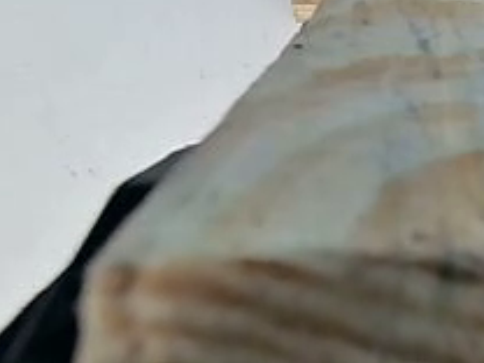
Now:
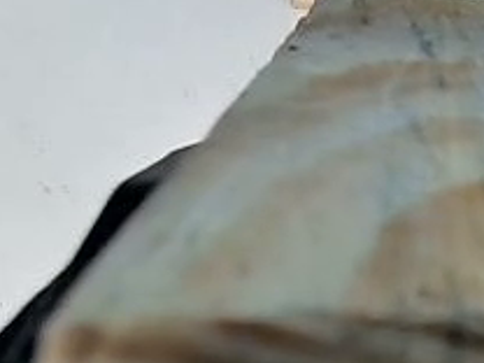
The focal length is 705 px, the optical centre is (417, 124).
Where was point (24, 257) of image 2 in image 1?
[53, 240]
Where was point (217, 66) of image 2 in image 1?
[234, 46]
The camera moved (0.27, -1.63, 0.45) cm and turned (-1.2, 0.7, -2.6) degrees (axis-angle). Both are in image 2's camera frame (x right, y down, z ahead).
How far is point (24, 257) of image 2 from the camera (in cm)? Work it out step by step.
Match in image 1: (53, 240)
Lens distortion: small
Without the rotation = (53, 240) rotated by (1.2, -0.7, 2.6) degrees = (39, 209)
Disparity in y = 209 - 257 = -48 px
Pixels from centre = 209 - 124 = 85 px
Depth = (focal length * move down - pixels from centre * move ahead) / disparity = (705 * (-1.63) - 85 * 0.45) / (-48) = (-1149.15 - 38.25) / (-48) = -1187.4 / (-48) = 24.7 cm
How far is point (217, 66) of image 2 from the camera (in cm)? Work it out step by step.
Match in image 1: (234, 46)
Lens distortion: small
Without the rotation = (234, 46) rotated by (1.2, -0.7, 2.6) degrees = (228, 22)
Disparity in y = 22 - 66 = -44 px
Pixels from centre = 22 - 124 = -102 px
Depth = (focal length * move down - pixels from centre * move ahead) / disparity = (705 * (-1.63) - (-102) * 0.45) / (-44) = (-1149.15 - (-45.9)) / (-44) = -1103.25 / (-44) = 25.1 cm
